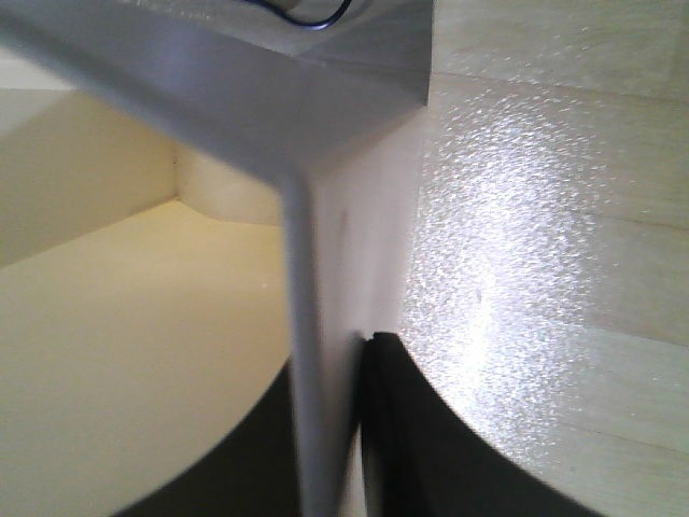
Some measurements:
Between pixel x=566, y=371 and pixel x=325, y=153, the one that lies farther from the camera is pixel x=566, y=371.
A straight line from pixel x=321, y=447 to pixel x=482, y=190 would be 559 mm long.
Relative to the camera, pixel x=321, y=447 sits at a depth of 96 mm.
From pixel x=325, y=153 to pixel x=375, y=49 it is 597 mm.
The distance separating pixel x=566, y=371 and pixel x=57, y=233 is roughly 555 mm.
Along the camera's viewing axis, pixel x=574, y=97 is 583 mm out.
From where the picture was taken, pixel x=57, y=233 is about 431 mm away.
